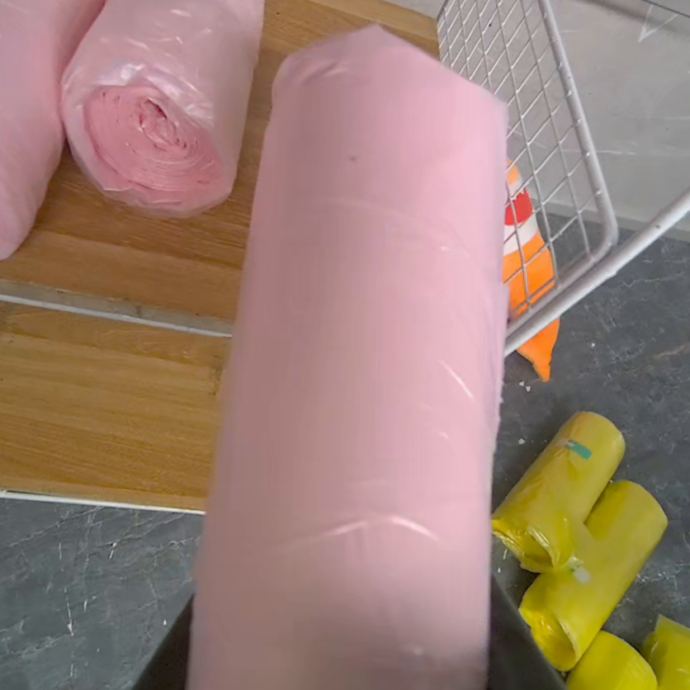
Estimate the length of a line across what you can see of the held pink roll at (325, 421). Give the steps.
True size ≈ 4.0 cm
Edge pixels: (222, 417), (497, 429)
Apparent size = √((497 - 222)² + (429 - 417)²) = 275 px
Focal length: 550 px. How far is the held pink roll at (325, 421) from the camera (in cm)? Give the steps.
Distance = focal length × true size / apparent size = 550 × 4.0 / 275 = 8.0 cm
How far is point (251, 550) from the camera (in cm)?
7.0
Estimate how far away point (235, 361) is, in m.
0.083
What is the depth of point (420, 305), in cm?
7.7
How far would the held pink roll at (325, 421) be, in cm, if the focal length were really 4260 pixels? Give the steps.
Distance = focal length × true size / apparent size = 4260 × 4.0 / 275 = 62.0 cm
